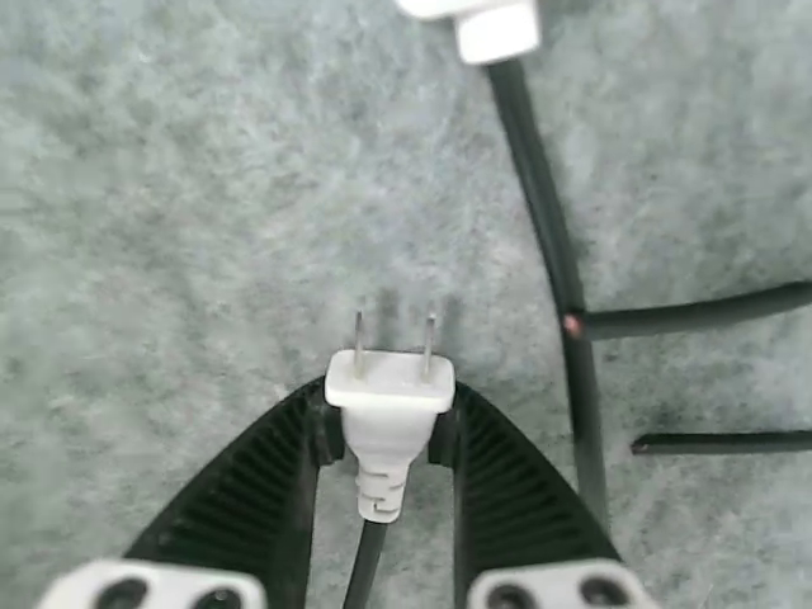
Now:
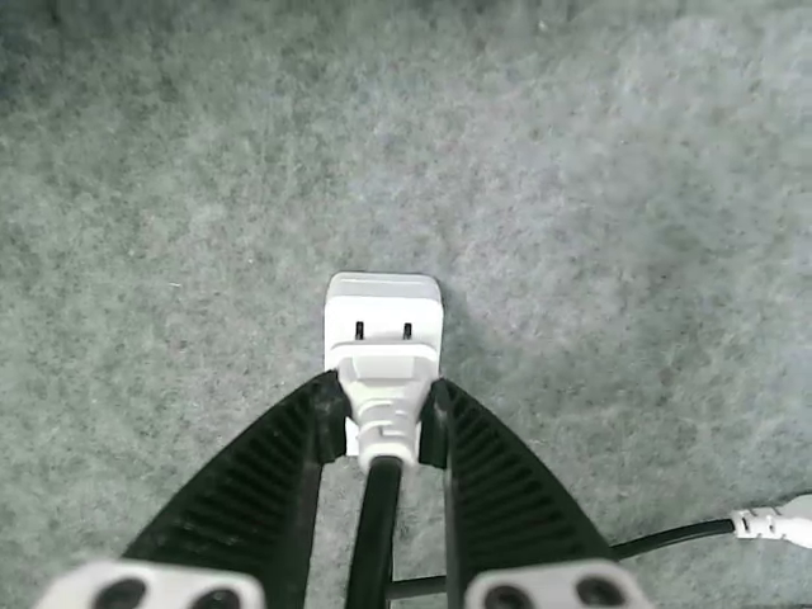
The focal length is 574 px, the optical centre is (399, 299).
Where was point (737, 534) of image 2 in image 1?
out of view
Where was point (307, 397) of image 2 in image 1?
on the gripper
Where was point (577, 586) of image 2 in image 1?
on the gripper
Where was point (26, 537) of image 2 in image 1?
out of view
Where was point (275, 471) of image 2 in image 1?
on the gripper
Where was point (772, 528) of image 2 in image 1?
out of view
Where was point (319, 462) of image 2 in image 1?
on the gripper
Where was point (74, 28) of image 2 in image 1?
out of view
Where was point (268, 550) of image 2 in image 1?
on the gripper
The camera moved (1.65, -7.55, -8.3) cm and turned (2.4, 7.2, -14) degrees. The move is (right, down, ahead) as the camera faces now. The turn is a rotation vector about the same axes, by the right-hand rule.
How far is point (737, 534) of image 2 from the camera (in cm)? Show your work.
Same point in image 1: out of view, so can't triangulate
Depth by eye ≈ 21.8 cm
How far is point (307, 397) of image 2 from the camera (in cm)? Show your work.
Same point in image 1: it moves with the camera, so can't triangulate
Depth by eye ≈ 12.2 cm
